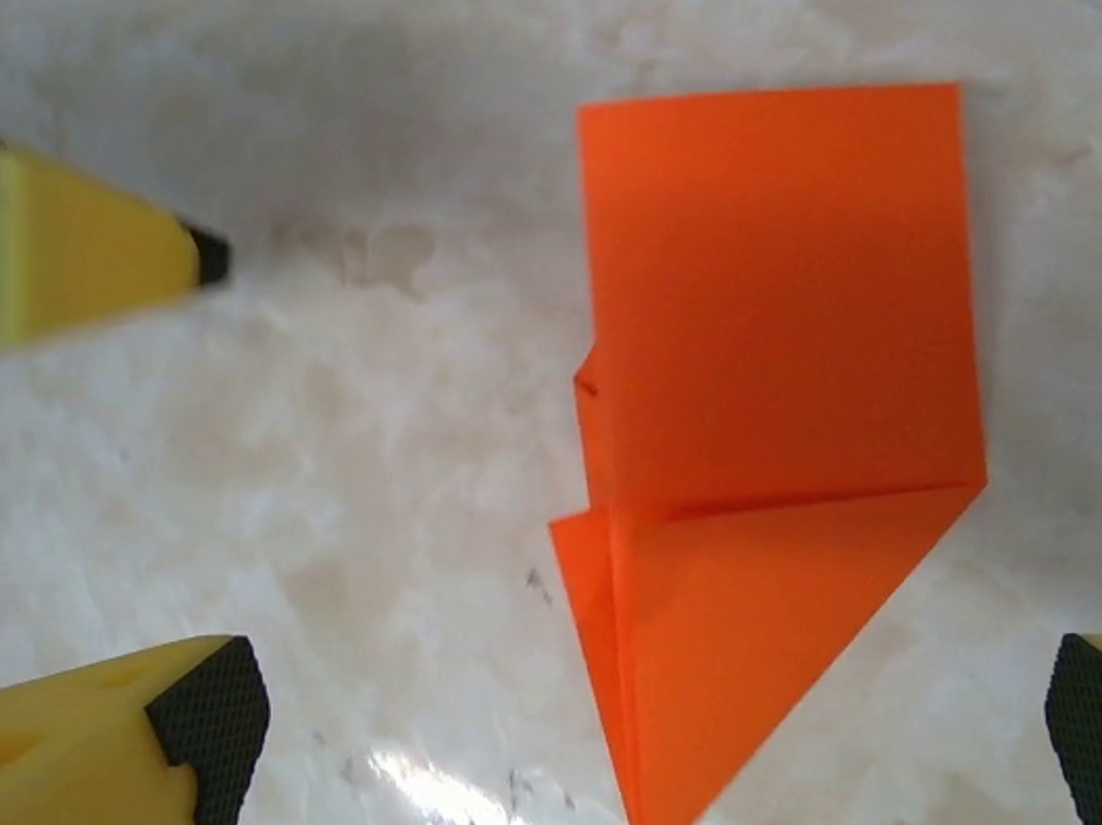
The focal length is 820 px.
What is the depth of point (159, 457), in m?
0.300
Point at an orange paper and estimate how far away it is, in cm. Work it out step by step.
Position in the image: (775, 384)
Edge pixels: (740, 95), (783, 714)
Size in pixels = √((783 - 740)² + (714 - 95)²) = 620 px
Actual size ≈ 15.7 cm
Depth = focal length · actual size / size in pixels = 820 · 15.7 / 620 = 20.8 cm
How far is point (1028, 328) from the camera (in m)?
0.216
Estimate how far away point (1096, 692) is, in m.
0.085
